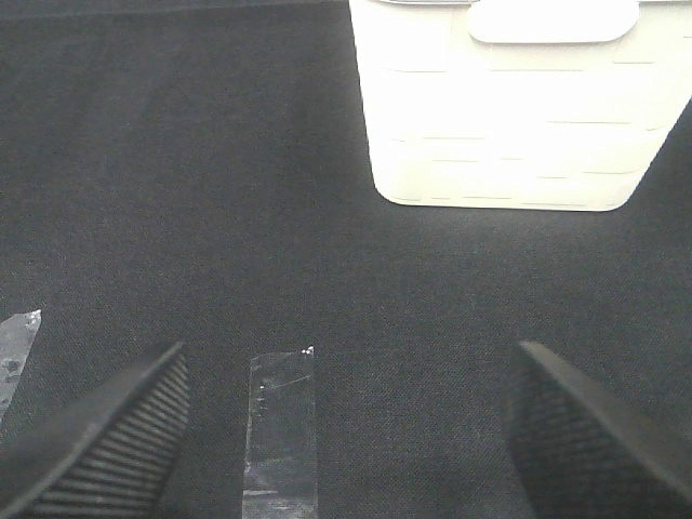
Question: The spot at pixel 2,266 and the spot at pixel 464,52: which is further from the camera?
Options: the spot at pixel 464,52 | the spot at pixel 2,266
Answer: the spot at pixel 2,266

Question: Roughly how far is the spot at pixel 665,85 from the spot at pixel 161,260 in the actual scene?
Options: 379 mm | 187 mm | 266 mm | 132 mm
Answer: 379 mm

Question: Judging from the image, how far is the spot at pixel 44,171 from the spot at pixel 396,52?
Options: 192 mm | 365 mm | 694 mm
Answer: 365 mm

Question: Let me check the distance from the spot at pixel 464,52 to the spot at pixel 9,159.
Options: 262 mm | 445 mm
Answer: 445 mm

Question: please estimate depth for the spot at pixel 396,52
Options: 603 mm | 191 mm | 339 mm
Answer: 339 mm

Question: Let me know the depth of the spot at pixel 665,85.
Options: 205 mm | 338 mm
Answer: 338 mm

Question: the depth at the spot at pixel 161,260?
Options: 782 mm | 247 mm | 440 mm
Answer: 440 mm

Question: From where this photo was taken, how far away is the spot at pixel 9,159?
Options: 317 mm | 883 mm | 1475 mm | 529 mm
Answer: 529 mm

